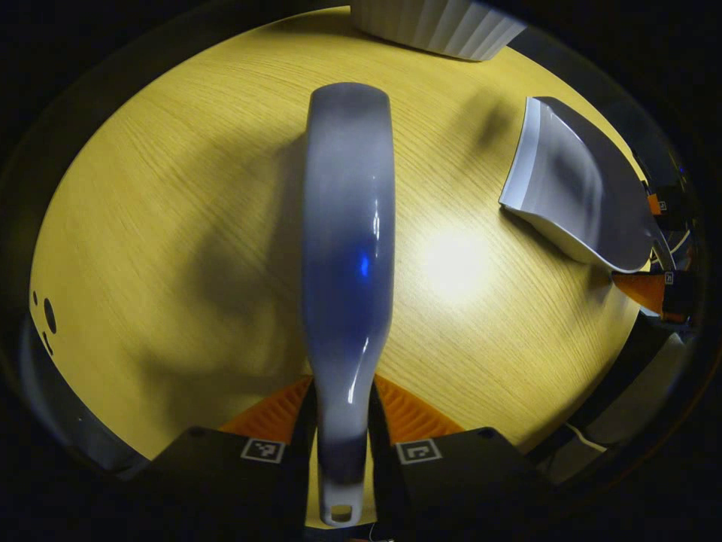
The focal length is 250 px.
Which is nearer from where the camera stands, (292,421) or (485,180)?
(292,421)

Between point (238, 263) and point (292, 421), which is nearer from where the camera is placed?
point (292, 421)

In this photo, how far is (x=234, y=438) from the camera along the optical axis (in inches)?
2.35

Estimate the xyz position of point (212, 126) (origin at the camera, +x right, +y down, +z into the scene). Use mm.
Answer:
(-110, -127, 125)

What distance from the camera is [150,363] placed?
0.138 metres

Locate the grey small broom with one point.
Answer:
(347,225)

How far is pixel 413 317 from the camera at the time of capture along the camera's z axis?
0.495ft

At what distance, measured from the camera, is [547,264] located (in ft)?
0.518

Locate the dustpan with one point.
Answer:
(569,188)

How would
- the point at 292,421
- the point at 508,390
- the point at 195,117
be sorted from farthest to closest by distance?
the point at 508,390
the point at 195,117
the point at 292,421

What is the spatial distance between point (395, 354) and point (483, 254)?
0.325ft

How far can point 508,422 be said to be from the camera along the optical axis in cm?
17.3

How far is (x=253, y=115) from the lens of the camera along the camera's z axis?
0.128m

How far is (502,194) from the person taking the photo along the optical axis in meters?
0.149

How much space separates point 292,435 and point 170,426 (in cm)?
23.3

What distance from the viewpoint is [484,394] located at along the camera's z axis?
16.4 centimetres

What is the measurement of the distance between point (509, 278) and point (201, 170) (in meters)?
0.240

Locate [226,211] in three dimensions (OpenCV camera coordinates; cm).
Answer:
(-8.6, -4.5, 13.4)

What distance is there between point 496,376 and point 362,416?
0.139 metres
